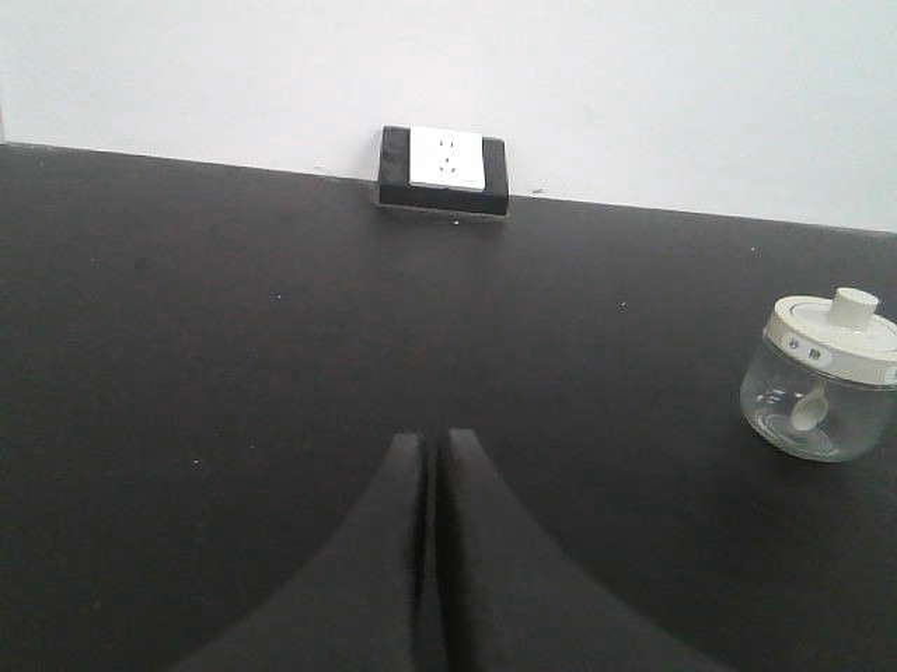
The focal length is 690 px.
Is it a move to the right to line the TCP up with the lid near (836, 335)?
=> Yes.
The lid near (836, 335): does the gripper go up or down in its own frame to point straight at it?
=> Move the gripper down.
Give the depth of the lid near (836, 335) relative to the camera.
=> 40.0 cm or so.
